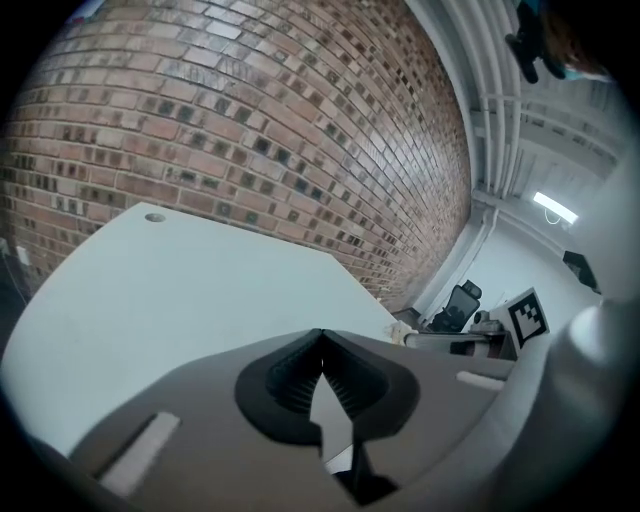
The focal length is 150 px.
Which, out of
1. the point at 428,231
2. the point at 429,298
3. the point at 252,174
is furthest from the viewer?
the point at 429,298

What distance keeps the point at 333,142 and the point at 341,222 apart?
1.182ft

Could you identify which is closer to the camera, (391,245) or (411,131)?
(411,131)

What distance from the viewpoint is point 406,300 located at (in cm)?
227.8

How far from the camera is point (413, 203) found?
962 millimetres

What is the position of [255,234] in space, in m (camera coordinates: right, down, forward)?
(-0.232, -0.077, 0.526)

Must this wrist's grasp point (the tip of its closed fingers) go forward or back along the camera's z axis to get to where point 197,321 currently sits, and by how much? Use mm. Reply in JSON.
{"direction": "forward", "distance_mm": 63}

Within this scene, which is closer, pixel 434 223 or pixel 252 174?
pixel 252 174

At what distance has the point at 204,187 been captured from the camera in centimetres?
38.5

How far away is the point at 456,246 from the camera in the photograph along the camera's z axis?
7.873 ft

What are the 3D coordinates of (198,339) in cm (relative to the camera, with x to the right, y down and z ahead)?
(-16.0, 11.2, 15.4)

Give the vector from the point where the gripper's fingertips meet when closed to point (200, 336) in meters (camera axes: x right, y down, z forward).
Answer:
(-0.168, 0.056, 0.049)

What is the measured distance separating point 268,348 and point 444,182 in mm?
1700

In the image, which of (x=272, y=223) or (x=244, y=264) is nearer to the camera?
(x=244, y=264)

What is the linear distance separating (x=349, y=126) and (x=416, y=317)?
3.365 metres

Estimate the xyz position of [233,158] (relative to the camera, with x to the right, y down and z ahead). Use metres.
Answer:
(-0.264, -0.302, 0.385)

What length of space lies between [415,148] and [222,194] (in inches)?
40.82

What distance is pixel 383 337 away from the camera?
14.15 inches

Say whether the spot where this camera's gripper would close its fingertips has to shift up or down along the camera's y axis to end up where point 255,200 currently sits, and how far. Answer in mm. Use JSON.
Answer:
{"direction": "up", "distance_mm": 247}

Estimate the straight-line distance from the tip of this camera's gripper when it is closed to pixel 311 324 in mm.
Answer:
205

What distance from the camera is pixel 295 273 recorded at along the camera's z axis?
0.440 metres

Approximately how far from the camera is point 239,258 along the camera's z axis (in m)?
0.360

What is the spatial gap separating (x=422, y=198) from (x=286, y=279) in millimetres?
1186

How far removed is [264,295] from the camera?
299 mm

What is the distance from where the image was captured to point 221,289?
0.249m

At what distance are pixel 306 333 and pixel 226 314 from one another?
18.3cm

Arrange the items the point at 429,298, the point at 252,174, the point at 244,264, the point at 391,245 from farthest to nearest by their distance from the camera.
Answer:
the point at 429,298 → the point at 391,245 → the point at 252,174 → the point at 244,264
